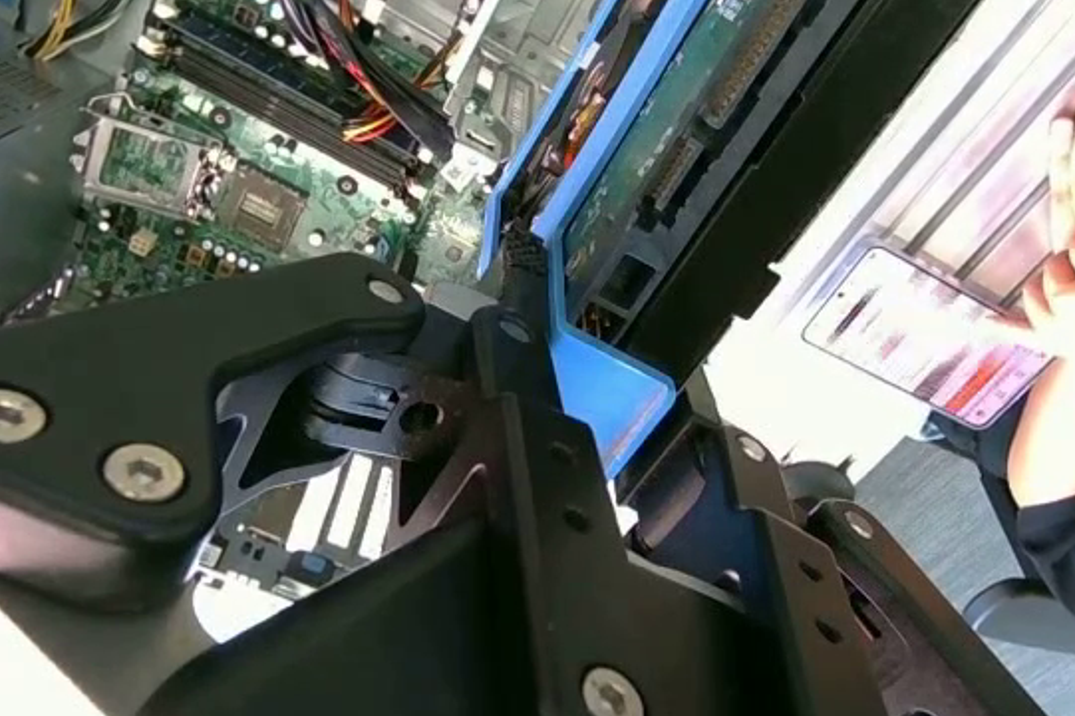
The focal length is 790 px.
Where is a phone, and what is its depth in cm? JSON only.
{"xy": [893, 321], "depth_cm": 49.2}
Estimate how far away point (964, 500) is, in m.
1.695
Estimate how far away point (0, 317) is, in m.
0.429
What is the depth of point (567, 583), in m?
0.073
